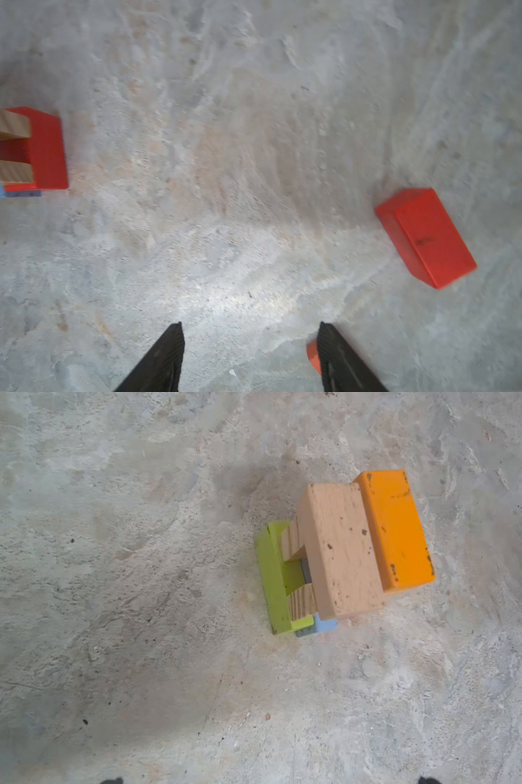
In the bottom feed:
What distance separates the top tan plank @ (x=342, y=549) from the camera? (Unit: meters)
Somewhere near 0.157m.
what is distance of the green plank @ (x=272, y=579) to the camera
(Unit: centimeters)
20.6cm.
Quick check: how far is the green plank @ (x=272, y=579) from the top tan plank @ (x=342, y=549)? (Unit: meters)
I get 0.060m.
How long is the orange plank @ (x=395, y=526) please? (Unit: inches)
2.3in, roughly.
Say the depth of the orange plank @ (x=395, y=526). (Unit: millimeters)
Around 171mm.
